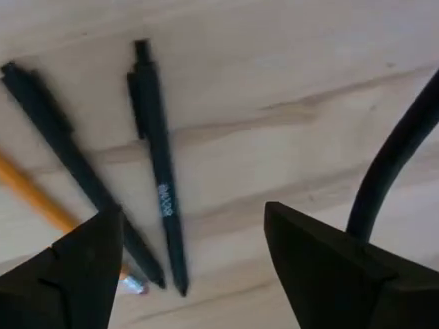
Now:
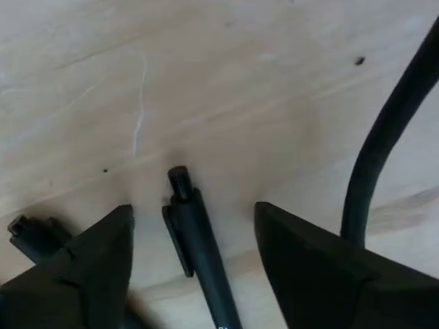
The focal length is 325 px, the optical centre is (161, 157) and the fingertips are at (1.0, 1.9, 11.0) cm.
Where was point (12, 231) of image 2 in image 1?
[2, 72]
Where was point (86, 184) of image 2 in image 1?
[66, 45]
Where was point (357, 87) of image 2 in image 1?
out of view
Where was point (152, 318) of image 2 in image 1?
[105, 179]
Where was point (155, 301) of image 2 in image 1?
[108, 164]
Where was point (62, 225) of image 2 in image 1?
[41, 77]
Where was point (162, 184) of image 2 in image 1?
[128, 52]
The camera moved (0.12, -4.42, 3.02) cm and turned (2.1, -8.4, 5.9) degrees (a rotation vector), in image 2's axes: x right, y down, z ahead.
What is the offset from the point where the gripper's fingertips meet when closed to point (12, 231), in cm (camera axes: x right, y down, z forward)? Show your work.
Same point in image 1: (2, 72)
Lens distortion: small
Corrected for the turn = (2, 72) rotated by (-2.1, 8.4, -5.9) degrees = (52, 102)
Parallax in y = 102 - 231 = -129 px
Pixels from centre = 102 - 157 = -55 px
Depth = (focal length * move down - pixels from centre * move ahead) / parallax = (325 * (-4.42) - (-55) * 3.02) / (-129) = (-1436.5 - (-166.1)) / (-129) = -1270.4 / (-129) = 9.8 cm
Right of the camera = (x - centre x) * depth / focal length = (12 - 161) * 9.8 / 325 = -4.5 cm
Down from the camera = (y - centre y) * depth / focal length = (231 - 157) * 9.8 / 325 = 2.2 cm
From the fingertips = (right, down, depth) - fingertips = (-4.5, 2.2, 9.8) - (1.0, 1.9, 11.0) = (-5.5, 0.3, -1.2) cm
Between the fingers? no
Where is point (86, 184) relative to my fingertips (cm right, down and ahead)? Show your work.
Same point in image 1: (66, 45)
Lens distortion: small
Corrected for the turn = (66, 45) rotated by (-2.1, 8.4, -5.9) degrees = (107, 69)
Parallax in y = 69 - 184 = -115 px
Pixels from centre = 69 - 157 = -88 px
Depth = (focal length * move down - pixels from centre * move ahead) / parallax = (325 * (-4.42) - (-88) * 3.02) / (-115) = (-1436.5 - (-265.76)) / (-115) = -1170.74 / (-115) = 10.2 cm
Right of the camera = (x - centre x) * depth / focal length = (86 - 161) * 10.2 / 325 = -2.4 cm
Down from the camera = (y - centre y) * depth / focal length = (184 - 157) * 10.2 / 325 = 0.8 cm
From the fingertips = (right, down, depth) - fingertips = (-2.4, 0.8, 10.2) - (1.0, 1.9, 11.0) = (-3.4, -1.1, -0.8) cm
Between the fingers? maybe
